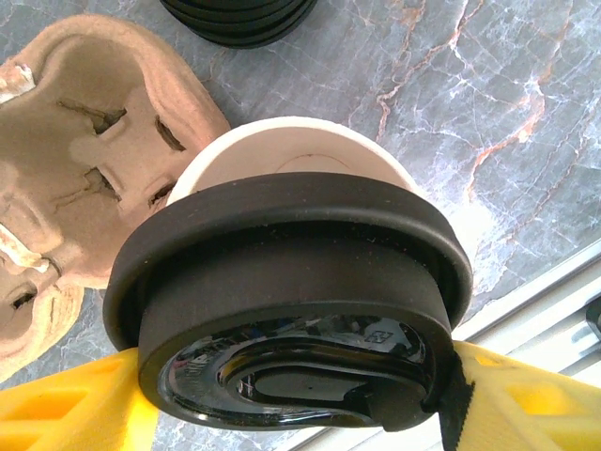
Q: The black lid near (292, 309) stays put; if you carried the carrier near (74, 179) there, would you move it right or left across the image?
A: right
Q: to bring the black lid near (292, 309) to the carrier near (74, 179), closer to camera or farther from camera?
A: farther
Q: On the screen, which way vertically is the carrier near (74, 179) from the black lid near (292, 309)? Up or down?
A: up
